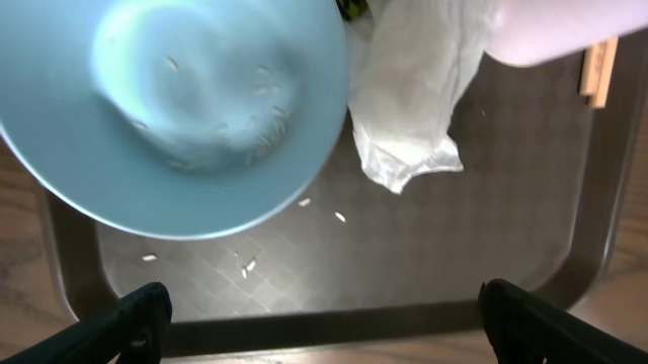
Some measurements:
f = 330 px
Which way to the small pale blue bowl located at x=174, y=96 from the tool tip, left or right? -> Relative to the gripper, the small pale blue bowl located at x=174, y=96 is on the left.
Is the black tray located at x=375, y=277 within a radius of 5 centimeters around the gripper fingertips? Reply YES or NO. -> NO.
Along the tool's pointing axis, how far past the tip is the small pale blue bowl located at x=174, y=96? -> Looking down the gripper's axis, the fingertips are behind the small pale blue bowl located at x=174, y=96 by 8.5 centimeters.
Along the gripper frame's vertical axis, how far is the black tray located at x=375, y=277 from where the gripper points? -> The TCP, moving up or down in gripper coordinates to center on the black tray located at x=375, y=277, needs to go 6.2 centimeters down.
